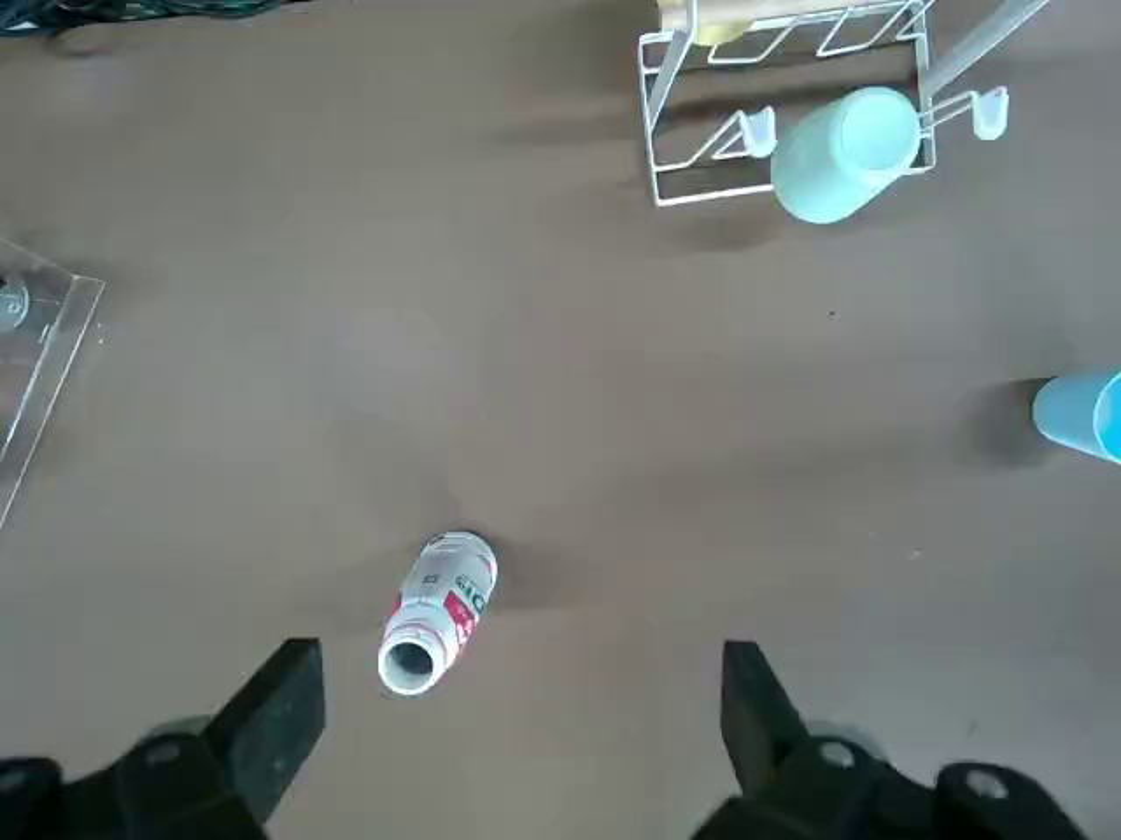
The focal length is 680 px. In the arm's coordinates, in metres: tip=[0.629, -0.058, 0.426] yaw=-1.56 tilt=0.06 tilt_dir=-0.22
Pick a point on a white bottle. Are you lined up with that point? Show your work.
White bottle: pixel (449, 585)
Where the gripper would land: (556, 452)
Gap right in the picture ≈ -0.072 m
Gap up in the picture ≈ -0.079 m
Picture right, in the arm's axes = (cos(yaw), sin(yaw)) = (cos(-1.56), sin(-1.56)) = (0.011, -1.000)
Picture up, in the arm's axes = (-sin(yaw), cos(yaw)) = (1.000, 0.011)
Move = gap right × picture right + gap up × picture up = -0.072 × (0.011, -1.000) + (-0.079) × (1.000, 0.011) = (-0.080, 0.071) m
Target = tip + move = (0.629, -0.058) + (-0.080, 0.071) = (0.549, 0.013) m
Distance to move = √((-0.080)² + 0.071²) = 0.107 m
Lined up (within 0.02 m)? 0.107 ≥ 0.02, so no
